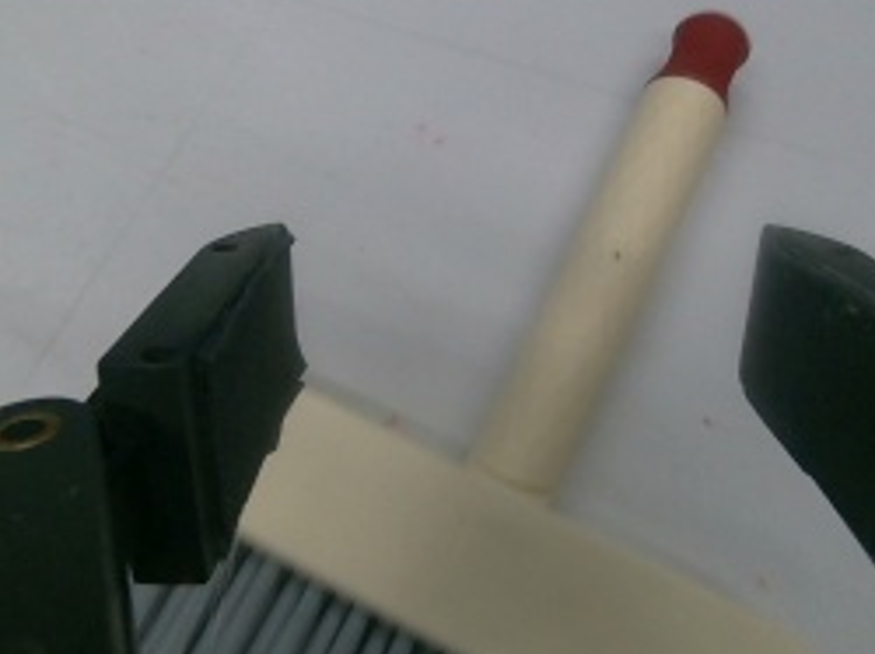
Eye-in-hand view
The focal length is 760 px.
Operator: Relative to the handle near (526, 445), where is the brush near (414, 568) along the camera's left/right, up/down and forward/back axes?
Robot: 2.5 centimetres left, 2.1 centimetres down and 1.8 centimetres back
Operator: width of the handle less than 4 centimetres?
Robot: yes
